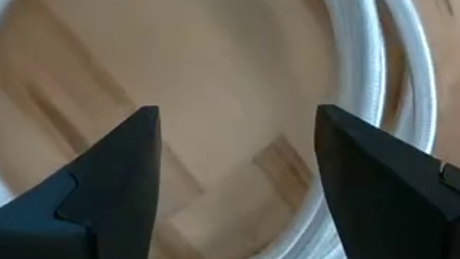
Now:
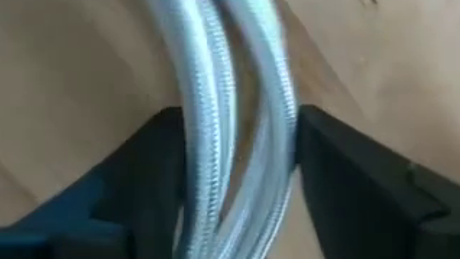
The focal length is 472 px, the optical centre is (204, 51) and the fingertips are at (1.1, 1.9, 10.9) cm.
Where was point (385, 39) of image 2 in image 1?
[459, 45]
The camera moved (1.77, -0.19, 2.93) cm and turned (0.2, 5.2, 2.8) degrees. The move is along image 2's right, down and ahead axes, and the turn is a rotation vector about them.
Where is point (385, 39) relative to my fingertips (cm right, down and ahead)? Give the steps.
In image 1: (459, 45)
Lens distortion: small
Corrected for the turn = (459, 45) rotated by (-0.2, -5.2, -2.8) degrees = (406, 36)
Shift in x = 406 - 385 = 21 px
Pixels from centre = 406 - 204 = 202 px
Depth = (focal length * move right - pixels from centre * move ahead) / shift = (472 * 1.77 - 202 * 2.93) / 21 = (835.44 - 591.86) / 21 = 243.58 / 21 = 11.6 cm
Right of the camera = (x - centre x) * depth / focal length = (385 - 204) * 11.6 / 472 = 4.4 cm
Down from the camera = (y - centre y) * depth / focal length = (39 - 51) * 11.6 / 472 = -0.3 cm
Offset = (right, down, depth) - fingertips = (4.4, -0.3, 11.6) - (1.1, 1.9, 10.9) = (3.3, -2.2, 0.7) cm
Between the fingers? maybe
